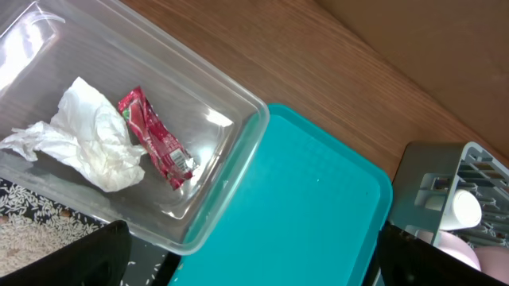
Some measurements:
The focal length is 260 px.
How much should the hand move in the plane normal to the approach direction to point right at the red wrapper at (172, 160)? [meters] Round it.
0.10 to the left and 0.09 down
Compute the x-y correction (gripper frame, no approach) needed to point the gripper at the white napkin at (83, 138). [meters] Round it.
0.19 to the left and 0.05 down
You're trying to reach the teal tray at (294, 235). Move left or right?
right
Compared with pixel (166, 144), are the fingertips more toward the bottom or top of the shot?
bottom
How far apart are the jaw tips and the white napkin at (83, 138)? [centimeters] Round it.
27
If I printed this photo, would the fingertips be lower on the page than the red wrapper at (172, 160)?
yes
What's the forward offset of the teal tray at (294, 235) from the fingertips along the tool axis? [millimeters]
232
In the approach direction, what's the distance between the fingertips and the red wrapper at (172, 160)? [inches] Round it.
8
